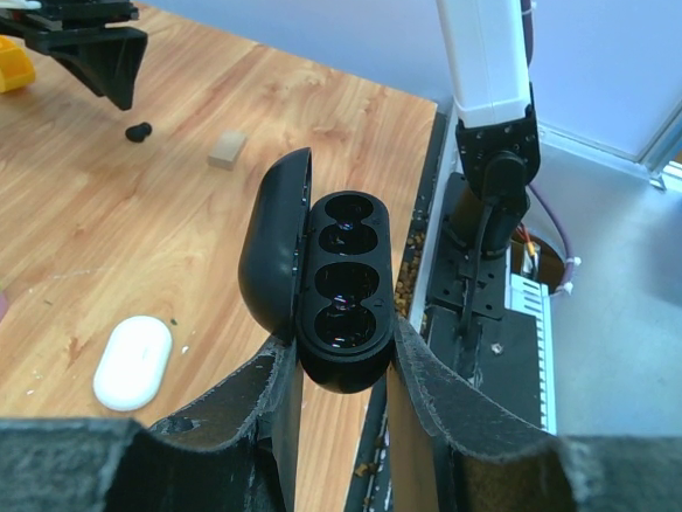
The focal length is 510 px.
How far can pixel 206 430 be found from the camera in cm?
7.0

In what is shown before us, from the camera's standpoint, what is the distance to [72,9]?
383mm

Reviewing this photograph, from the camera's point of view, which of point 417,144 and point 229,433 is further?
point 417,144

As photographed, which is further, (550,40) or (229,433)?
(550,40)

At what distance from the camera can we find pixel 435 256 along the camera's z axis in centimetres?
47.7

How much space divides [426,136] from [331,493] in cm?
45.2

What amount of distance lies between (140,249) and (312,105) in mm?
300

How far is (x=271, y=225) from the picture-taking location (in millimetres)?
120

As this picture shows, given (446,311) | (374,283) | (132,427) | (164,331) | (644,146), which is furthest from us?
(644,146)

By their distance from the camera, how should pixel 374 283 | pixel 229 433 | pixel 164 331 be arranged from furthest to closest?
pixel 164 331, pixel 374 283, pixel 229 433

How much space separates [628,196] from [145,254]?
58.8cm

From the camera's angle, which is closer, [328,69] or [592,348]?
[592,348]

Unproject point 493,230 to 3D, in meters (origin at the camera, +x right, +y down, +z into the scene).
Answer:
(0.141, -0.023, 0.463)

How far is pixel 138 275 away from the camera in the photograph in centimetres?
39.4

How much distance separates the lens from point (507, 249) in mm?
506

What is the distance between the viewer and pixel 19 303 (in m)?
0.356

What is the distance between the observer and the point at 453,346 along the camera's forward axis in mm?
414

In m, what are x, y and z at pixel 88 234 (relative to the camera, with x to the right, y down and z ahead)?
(-0.204, -0.017, 0.410)

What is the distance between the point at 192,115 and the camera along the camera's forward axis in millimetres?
552

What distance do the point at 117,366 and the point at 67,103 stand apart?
1.081ft

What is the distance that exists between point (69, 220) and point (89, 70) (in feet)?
0.418

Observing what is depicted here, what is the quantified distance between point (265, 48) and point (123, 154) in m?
0.298

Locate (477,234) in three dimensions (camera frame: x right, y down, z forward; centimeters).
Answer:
(12.6, -2.0, 46.6)
